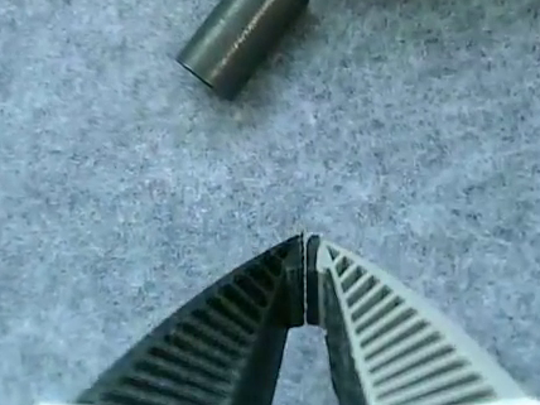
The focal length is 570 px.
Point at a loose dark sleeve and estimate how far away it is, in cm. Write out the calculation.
Pixel: (241, 27)
Edge pixels: (217, 5), (273, 48)
Span in the image = sqrt((273 - 217)^2 + (48 - 5)^2) = 71 px
Actual span: about 1.7 cm
Distance from the camera = focal length * actual span / span in the image = 570 * 1.7 / 71 = 13.6 cm
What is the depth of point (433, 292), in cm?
13.7
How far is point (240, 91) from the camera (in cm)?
14.6
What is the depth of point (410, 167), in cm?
14.1
